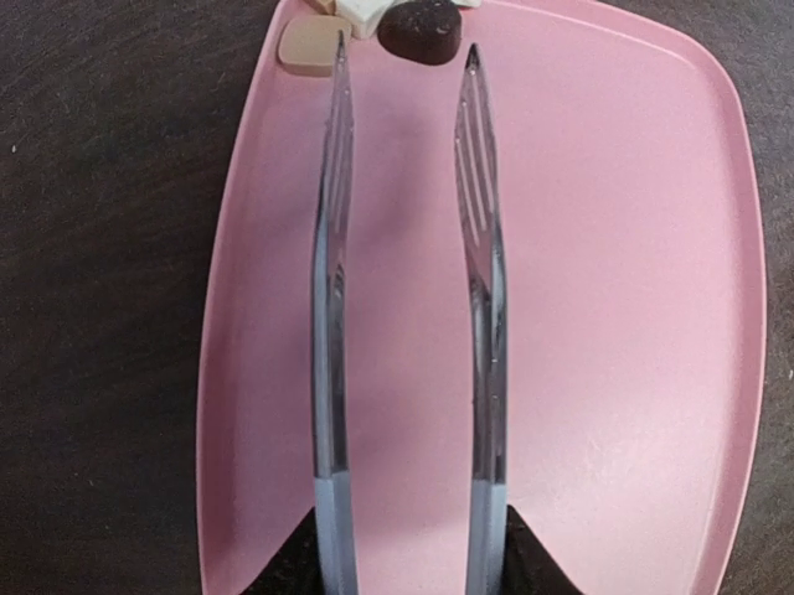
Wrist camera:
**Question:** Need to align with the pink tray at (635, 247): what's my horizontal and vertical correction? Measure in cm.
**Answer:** 8.8 to the right; 4.9 up

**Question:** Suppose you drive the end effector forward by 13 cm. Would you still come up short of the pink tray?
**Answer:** no

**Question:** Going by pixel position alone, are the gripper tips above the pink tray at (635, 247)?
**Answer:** no

